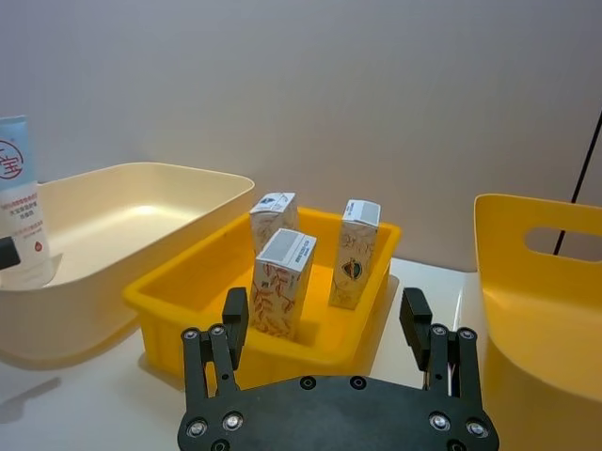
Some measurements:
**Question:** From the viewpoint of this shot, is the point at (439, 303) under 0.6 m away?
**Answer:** yes

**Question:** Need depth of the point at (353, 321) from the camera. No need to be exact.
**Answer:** 0.26 m

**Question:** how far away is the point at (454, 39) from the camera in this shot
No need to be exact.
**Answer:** 0.39 m

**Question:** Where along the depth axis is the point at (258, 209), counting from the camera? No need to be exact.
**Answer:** 0.36 m

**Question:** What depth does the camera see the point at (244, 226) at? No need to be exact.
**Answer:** 0.43 m

